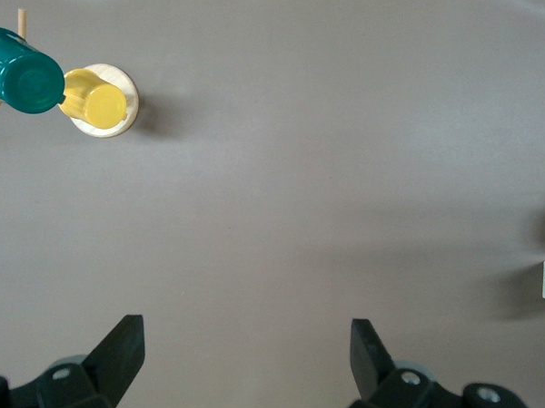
How far are the tips of the gripper jaws from the dark-green cup at (14, 71)? Round it. Answer missing if you can't see it.
=> Estimated at 15 inches.
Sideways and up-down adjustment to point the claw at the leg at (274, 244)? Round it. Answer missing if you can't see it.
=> missing
